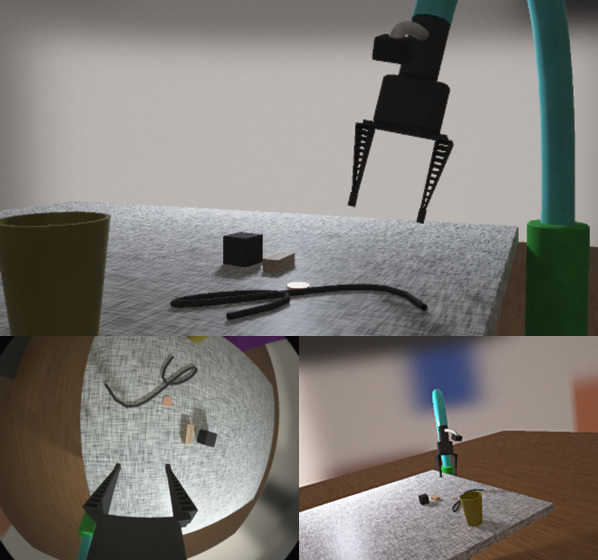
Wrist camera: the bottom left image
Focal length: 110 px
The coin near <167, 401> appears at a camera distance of 22 cm.
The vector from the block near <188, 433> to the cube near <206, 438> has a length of 5 cm.
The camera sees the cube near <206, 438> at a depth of 23 cm.
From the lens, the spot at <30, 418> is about 63 cm away.
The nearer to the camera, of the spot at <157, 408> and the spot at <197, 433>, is the spot at <157, 408>.
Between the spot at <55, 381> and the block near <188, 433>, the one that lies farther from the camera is the spot at <55, 381>.
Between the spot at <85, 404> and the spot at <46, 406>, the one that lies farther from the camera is the spot at <46, 406>.
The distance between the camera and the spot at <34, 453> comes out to 72 cm.
